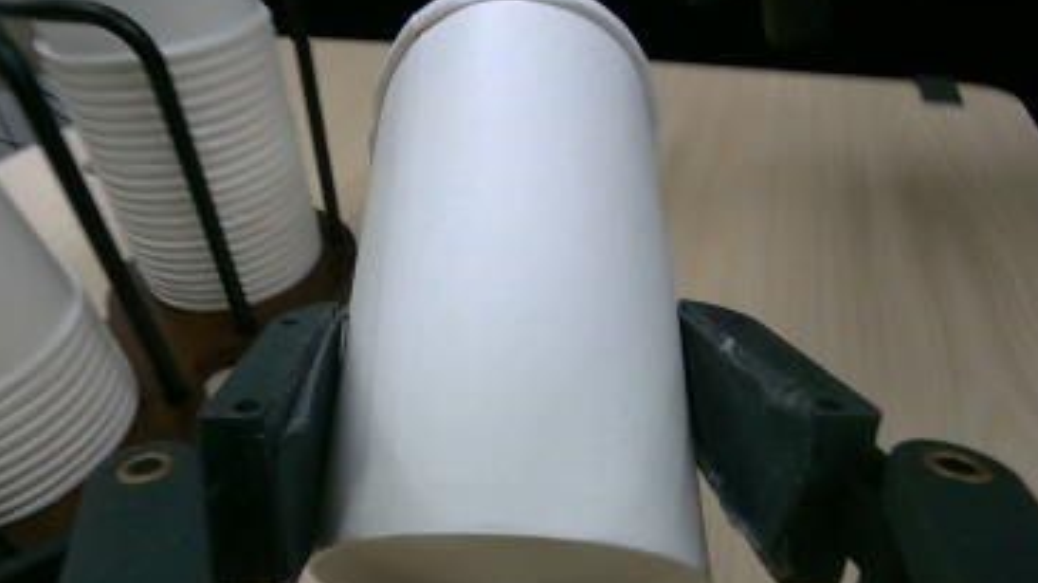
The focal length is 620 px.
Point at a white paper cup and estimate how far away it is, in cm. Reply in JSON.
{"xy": [513, 504], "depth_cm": 6.2}
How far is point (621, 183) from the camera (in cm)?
8.9
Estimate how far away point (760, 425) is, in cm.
7.0
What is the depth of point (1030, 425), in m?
0.20
